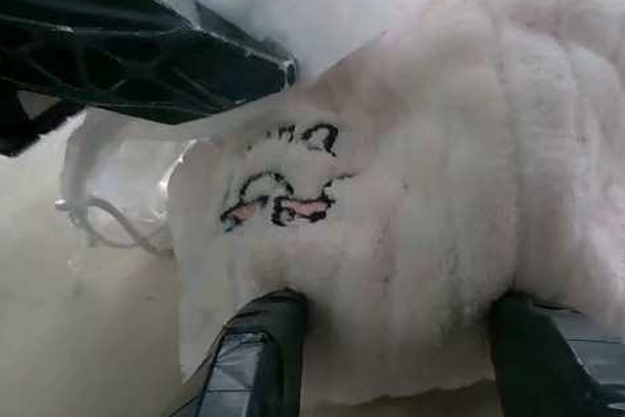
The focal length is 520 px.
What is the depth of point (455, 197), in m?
0.086
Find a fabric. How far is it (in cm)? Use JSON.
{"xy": [467, 161], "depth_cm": 8.6}
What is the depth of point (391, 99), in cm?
10.0
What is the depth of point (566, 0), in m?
0.093
